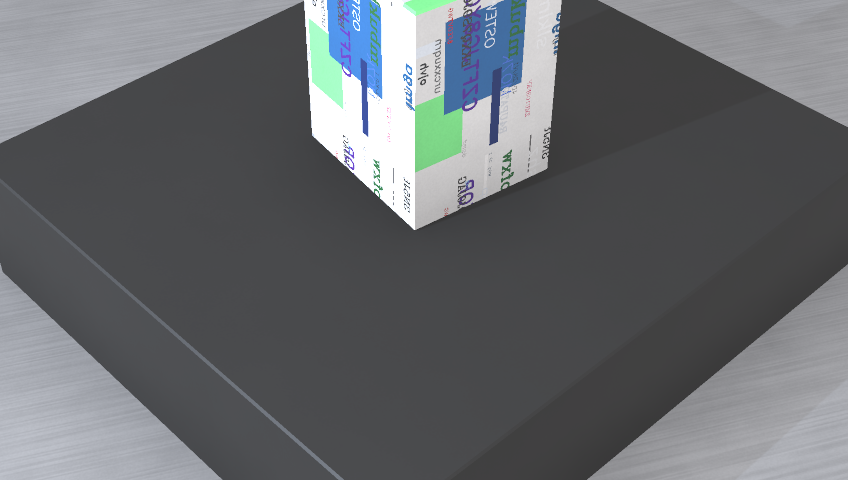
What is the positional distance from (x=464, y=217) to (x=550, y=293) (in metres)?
0.048

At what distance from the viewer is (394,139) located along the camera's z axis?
1.510 feet

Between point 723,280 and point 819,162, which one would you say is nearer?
point 723,280

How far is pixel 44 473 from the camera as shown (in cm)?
46.9

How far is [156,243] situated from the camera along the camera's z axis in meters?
0.469

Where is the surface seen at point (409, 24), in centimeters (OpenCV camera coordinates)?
(-0.5, -6.7, 42.2)

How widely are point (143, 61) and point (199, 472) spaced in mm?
260

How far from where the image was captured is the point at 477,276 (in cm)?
45.8

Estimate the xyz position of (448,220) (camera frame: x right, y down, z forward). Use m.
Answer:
(0.009, -0.007, 0.480)

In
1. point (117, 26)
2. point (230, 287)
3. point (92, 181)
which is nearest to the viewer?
point (230, 287)

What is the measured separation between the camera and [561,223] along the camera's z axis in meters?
0.479

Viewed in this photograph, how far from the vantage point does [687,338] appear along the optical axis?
0.469 metres

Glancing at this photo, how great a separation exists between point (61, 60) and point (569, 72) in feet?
0.857

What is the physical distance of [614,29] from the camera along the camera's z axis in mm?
574

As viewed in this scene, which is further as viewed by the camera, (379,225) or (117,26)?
(117,26)

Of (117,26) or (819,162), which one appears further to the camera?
(117,26)

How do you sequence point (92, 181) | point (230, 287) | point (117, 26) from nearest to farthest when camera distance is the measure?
point (230, 287), point (92, 181), point (117, 26)

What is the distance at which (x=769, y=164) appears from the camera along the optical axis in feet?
1.657

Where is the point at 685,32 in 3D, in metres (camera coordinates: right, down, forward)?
(0.132, -0.105, 0.683)

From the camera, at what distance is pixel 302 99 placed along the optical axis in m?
0.534

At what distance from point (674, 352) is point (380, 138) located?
0.412ft

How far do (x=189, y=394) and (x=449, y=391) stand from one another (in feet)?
0.304

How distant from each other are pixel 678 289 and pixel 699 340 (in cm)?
3.3
